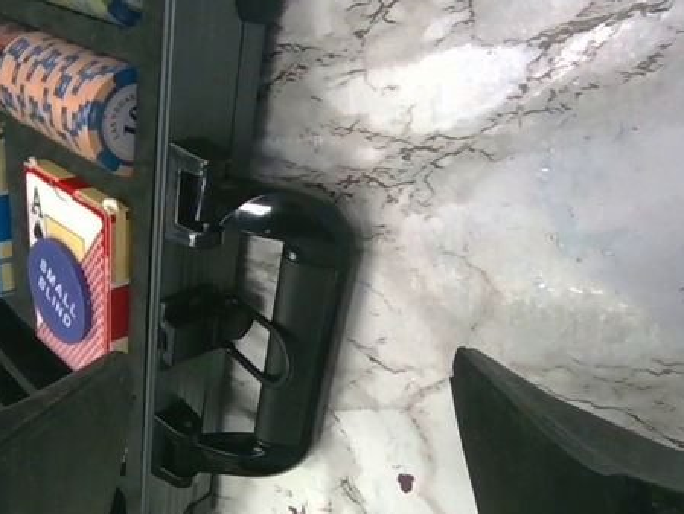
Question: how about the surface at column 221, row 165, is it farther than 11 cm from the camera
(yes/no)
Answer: Yes

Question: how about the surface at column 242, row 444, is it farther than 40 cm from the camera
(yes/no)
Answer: No

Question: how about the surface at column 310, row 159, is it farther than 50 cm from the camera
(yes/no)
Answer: No

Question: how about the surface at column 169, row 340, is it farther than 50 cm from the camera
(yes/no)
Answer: No

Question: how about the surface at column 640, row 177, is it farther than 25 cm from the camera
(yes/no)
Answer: No

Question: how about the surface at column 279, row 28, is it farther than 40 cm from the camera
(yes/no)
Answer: No

